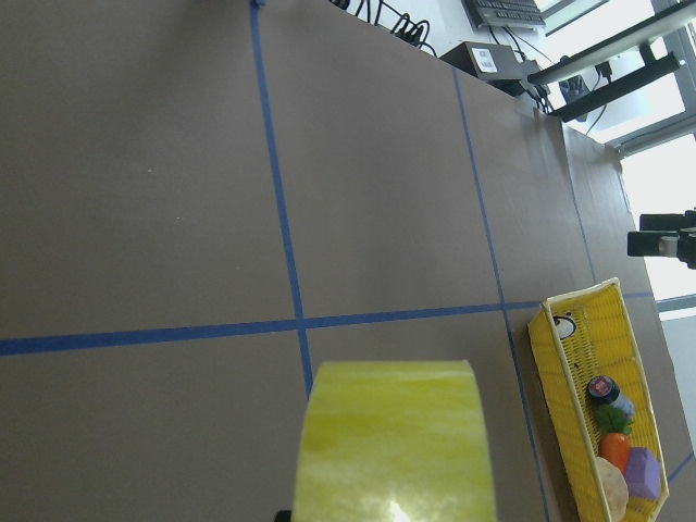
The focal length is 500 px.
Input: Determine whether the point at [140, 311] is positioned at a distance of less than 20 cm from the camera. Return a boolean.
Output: false
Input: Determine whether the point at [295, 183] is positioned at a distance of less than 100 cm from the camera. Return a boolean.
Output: true
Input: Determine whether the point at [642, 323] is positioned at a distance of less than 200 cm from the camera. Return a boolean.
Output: true
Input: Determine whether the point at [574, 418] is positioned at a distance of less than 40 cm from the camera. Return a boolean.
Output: false
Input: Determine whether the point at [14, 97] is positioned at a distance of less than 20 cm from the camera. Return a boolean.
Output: false
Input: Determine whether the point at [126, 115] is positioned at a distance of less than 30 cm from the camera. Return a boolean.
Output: false
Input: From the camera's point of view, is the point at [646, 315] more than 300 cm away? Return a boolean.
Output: false
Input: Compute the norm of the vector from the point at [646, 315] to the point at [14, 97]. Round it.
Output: roughly 134 cm
